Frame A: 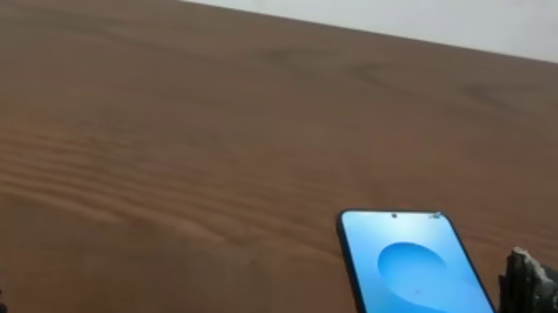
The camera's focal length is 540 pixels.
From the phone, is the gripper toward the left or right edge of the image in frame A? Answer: left
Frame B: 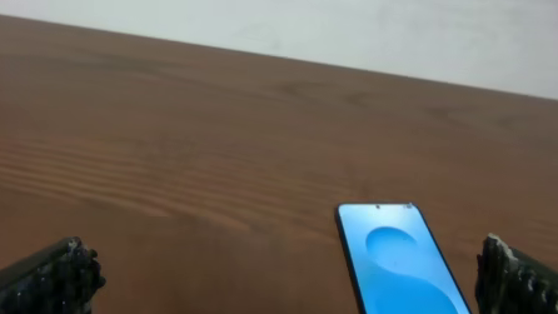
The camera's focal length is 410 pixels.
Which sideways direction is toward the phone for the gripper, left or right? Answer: right
